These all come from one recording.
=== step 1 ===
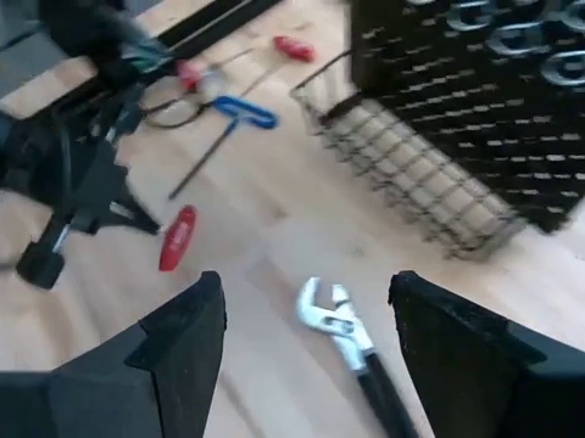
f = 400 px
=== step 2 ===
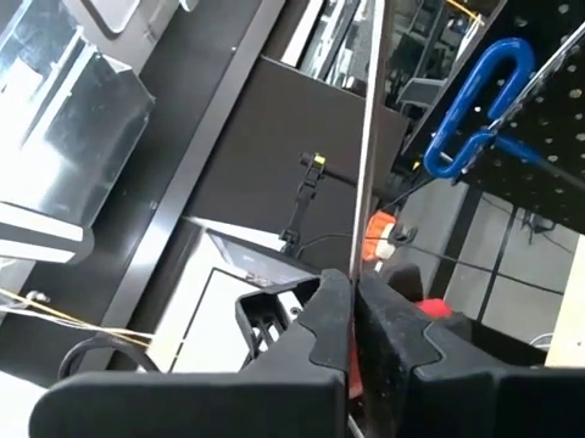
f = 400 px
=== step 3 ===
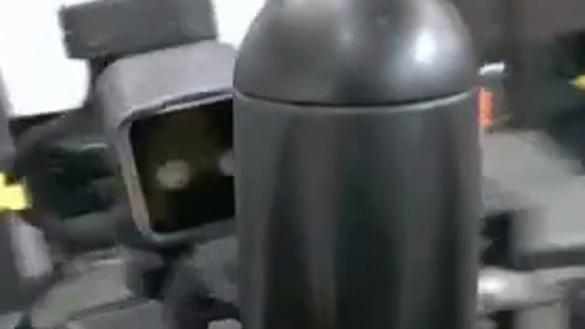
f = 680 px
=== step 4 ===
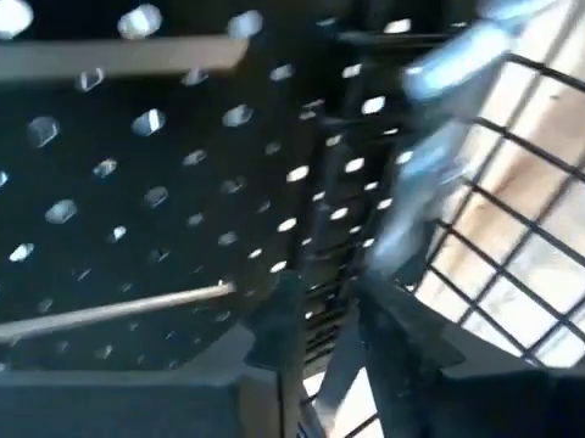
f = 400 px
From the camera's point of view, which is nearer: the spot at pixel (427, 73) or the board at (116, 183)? the board at (116, 183)
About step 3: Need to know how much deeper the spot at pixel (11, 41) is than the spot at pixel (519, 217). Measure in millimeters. 2845 millimetres
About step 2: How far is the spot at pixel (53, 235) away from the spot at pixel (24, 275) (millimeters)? 1767 millimetres
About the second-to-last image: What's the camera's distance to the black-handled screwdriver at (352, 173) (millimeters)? 64 millimetres
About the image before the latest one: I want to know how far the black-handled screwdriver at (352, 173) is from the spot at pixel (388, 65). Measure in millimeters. 10 millimetres
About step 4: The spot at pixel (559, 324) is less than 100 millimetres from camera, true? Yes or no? no
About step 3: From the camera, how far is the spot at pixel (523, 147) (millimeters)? 1300 millimetres
